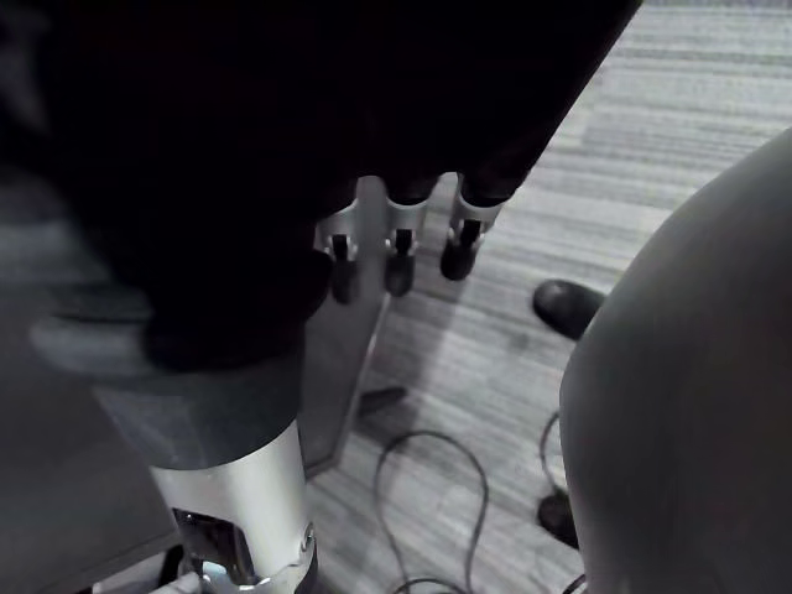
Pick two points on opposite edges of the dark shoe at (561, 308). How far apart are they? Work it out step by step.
Actual size: about 6.9 cm
Edge pixels: (550, 326), (577, 284)
Apparent size = sqrt((577 - 550)^2 + (326 - 284)^2) = 50 px
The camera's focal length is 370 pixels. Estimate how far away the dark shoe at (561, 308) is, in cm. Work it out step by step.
Distance from the camera = focal length * actual size / apparent size = 370 * 6.9 / 50 = 51.1 cm
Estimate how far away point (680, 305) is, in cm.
12.3
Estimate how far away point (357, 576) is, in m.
0.700
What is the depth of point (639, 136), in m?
0.495
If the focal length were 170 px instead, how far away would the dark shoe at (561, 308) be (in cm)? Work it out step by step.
Distance from the camera = focal length * actual size / apparent size = 170 * 6.9 / 50 = 23.5 cm
